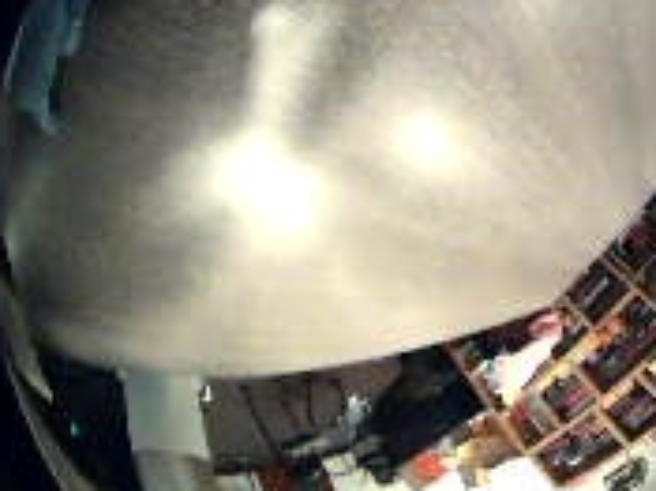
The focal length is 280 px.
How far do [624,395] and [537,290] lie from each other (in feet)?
5.922

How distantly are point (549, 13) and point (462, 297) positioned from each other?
247 mm

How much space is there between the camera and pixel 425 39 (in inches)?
3.76

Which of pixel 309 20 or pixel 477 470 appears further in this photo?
pixel 477 470

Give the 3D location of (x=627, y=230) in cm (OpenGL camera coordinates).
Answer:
(176.2, 4.3, -103.2)

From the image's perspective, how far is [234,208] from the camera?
0.139m

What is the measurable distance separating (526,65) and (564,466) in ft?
8.487

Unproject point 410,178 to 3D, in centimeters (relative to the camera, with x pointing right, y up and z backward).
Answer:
(4.1, 3.6, -14.5)

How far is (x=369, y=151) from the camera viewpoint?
0.131 metres

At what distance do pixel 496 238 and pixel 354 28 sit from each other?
0.610ft

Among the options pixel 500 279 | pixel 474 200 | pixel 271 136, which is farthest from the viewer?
pixel 500 279

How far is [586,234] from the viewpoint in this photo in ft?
0.822

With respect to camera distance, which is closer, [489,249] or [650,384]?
[489,249]

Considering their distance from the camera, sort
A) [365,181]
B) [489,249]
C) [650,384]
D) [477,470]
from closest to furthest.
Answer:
[365,181], [489,249], [650,384], [477,470]

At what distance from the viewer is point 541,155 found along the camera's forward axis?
0.147 metres

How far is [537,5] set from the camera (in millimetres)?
79

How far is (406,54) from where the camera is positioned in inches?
3.93

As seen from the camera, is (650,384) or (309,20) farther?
(650,384)

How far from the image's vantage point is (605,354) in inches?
46.50

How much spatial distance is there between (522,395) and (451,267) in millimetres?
2189

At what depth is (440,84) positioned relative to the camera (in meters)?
0.110

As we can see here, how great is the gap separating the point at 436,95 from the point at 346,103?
0.042 meters

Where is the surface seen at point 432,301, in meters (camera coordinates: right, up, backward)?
(0.088, -0.052, -0.240)
